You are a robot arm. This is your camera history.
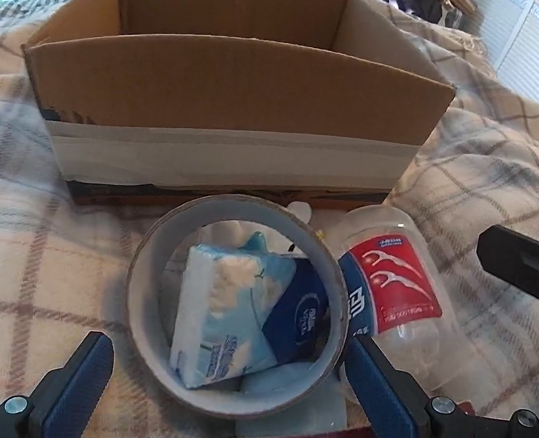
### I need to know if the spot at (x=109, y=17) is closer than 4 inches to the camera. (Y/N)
N

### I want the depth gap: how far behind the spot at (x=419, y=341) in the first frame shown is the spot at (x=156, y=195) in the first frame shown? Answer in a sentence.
The spot at (x=156, y=195) in the first frame shown sits deeper in the scene than the spot at (x=419, y=341) in the first frame shown, by 2.7 inches.

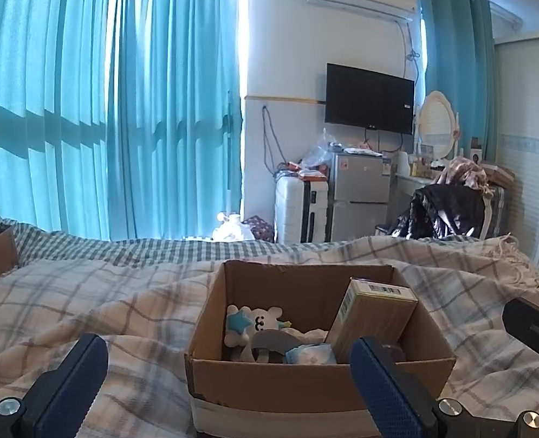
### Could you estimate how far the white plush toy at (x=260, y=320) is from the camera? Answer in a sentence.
The white plush toy at (x=260, y=320) lies at roughly 14.6 inches from the camera.

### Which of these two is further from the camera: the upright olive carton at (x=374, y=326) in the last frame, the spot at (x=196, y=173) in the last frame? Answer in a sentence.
Between the upright olive carton at (x=374, y=326) in the last frame and the spot at (x=196, y=173) in the last frame, the one lying at greater depth is the spot at (x=196, y=173) in the last frame.

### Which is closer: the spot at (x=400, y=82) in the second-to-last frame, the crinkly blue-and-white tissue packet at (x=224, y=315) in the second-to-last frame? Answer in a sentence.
Between the spot at (x=400, y=82) in the second-to-last frame and the crinkly blue-and-white tissue packet at (x=224, y=315) in the second-to-last frame, the one more in the foreground is the crinkly blue-and-white tissue packet at (x=224, y=315) in the second-to-last frame.

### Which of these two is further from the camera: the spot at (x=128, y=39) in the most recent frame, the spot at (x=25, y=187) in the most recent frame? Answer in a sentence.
Between the spot at (x=128, y=39) in the most recent frame and the spot at (x=25, y=187) in the most recent frame, the greater distance from the camera belongs to the spot at (x=128, y=39) in the most recent frame.

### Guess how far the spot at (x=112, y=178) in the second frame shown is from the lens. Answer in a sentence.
The camera sees the spot at (x=112, y=178) in the second frame shown at a depth of 84.5 inches.

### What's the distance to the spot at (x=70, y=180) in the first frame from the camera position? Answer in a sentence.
From where the picture was taken, the spot at (x=70, y=180) in the first frame is about 6.6 inches away.

